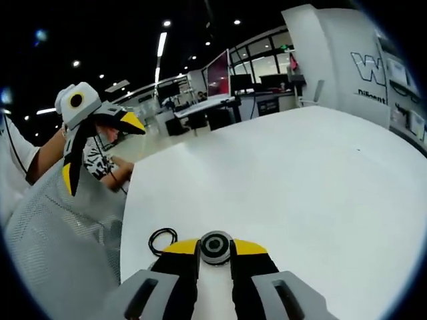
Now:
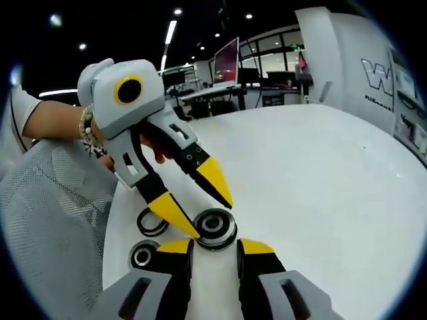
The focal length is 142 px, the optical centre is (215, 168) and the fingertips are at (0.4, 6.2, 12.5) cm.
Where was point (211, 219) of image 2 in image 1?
[213, 240]
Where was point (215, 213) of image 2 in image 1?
[216, 235]
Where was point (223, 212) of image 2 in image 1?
[222, 234]
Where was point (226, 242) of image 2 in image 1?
[226, 259]
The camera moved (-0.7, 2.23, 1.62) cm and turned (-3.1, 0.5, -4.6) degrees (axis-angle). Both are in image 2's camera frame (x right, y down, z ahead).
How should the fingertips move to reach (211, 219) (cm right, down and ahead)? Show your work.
Same point in image 1: (213, 240)
Lens distortion: too large to triangulate
Depth by eye ≈ 13.1 cm
Right of the camera ≈ -0.4 cm
Down from the camera ≈ 4.9 cm
Offset = (right, down, depth) - fingertips = (-0.4, 4.9, 13.1) - (0.4, 6.2, 12.5) = (-0.8, -1.3, 0.6) cm
Between the fingers? maybe
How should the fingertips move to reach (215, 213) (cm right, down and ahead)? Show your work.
Same point in image 1: (216, 235)
Lens distortion: too large to triangulate
Depth by eye ≈ 13.5 cm
Right of the camera ≈ 0.0 cm
Down from the camera ≈ 4.5 cm
Offset = (right, down, depth) - fingertips = (0.0, 4.5, 13.5) - (0.4, 6.2, 12.5) = (-0.4, -1.7, 1.0) cm
Between the fingers? maybe
